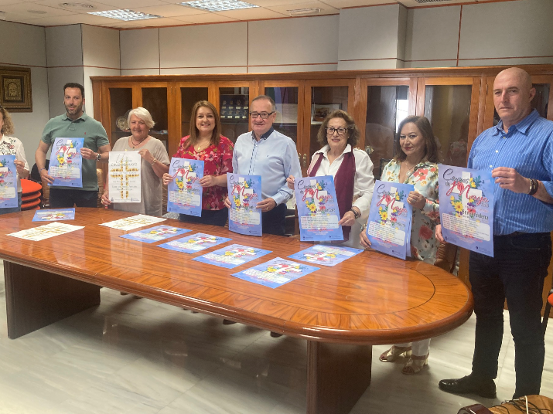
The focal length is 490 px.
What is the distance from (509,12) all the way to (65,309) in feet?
14.5

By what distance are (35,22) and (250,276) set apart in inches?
200

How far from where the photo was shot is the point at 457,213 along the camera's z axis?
239 centimetres

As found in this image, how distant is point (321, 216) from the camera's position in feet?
9.06

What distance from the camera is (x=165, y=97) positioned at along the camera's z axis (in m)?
5.53

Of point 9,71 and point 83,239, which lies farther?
point 9,71

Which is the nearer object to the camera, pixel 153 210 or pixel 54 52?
pixel 153 210

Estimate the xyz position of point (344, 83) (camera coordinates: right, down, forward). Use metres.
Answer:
(0.63, -1.14, 4.55)

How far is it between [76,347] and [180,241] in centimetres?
109

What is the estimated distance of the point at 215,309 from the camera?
1956 mm

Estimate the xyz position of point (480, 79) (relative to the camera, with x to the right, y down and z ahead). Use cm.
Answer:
(164, -102, 400)

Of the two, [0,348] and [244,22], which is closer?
[0,348]

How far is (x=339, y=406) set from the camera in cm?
243

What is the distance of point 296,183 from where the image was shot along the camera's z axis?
9.14ft

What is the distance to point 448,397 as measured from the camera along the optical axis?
2.72 metres

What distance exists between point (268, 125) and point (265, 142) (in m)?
0.11

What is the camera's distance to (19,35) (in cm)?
589

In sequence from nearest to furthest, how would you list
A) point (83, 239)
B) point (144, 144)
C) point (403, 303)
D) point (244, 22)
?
point (403, 303) < point (83, 239) < point (144, 144) < point (244, 22)

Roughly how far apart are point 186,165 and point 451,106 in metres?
2.32

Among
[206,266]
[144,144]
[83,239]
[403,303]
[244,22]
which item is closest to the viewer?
[403,303]

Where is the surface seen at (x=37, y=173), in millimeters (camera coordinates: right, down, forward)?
(-2702, -380, 5498)

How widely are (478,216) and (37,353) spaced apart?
2733mm

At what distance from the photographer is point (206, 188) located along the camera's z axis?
134 inches
